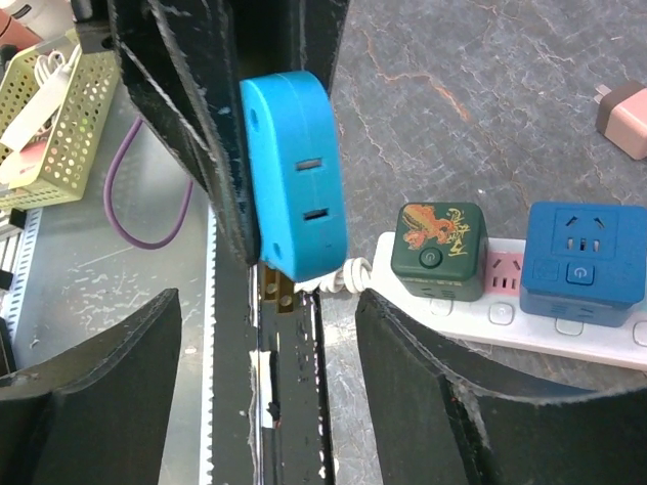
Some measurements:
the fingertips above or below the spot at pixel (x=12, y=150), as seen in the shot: below
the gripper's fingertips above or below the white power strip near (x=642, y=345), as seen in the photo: above
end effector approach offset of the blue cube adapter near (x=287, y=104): 0.01m
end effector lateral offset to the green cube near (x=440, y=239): 0.11m right
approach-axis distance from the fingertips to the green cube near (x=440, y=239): 0.11m
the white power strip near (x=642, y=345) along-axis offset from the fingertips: 0.04m
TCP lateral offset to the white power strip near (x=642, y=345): 0.23m right
